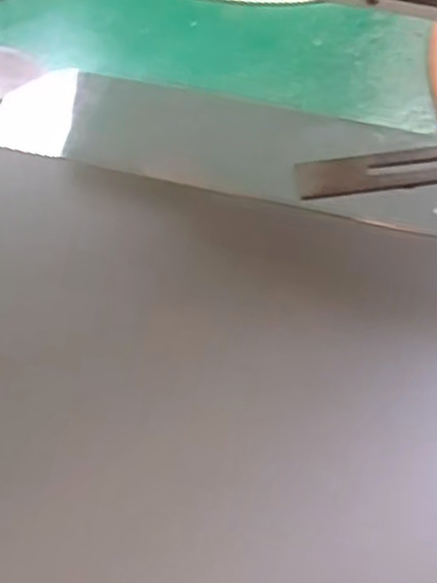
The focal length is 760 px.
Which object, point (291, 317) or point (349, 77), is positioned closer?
point (291, 317)

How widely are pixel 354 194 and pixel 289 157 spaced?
72mm

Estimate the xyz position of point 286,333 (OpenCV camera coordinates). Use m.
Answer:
(0.070, 0.044, 0.785)

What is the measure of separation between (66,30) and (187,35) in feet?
1.140

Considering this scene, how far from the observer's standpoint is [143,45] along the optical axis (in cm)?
203.9

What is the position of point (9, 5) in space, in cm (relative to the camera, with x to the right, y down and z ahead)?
(-60.3, -82.0, 218.4)

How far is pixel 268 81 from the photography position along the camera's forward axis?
6.417 ft

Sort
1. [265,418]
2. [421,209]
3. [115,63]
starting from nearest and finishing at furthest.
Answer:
[421,209]
[265,418]
[115,63]

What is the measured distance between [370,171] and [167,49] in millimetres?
1461

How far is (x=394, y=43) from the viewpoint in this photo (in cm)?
205.3

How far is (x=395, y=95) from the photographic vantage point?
2020 mm

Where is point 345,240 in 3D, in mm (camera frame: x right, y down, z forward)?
(123, -50, 746)

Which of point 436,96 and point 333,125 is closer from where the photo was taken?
point 333,125

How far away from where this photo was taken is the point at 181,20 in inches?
81.53

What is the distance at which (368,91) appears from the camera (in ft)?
6.599

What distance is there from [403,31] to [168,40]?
2.049ft

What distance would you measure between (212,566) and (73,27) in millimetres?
1693

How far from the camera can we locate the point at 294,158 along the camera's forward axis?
685 millimetres

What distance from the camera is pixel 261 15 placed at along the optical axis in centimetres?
207.9

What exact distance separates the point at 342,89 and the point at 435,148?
1383mm

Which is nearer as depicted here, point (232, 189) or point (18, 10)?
point (232, 189)

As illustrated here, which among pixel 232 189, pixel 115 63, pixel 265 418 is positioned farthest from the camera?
pixel 115 63

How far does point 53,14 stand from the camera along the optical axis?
2.144 meters
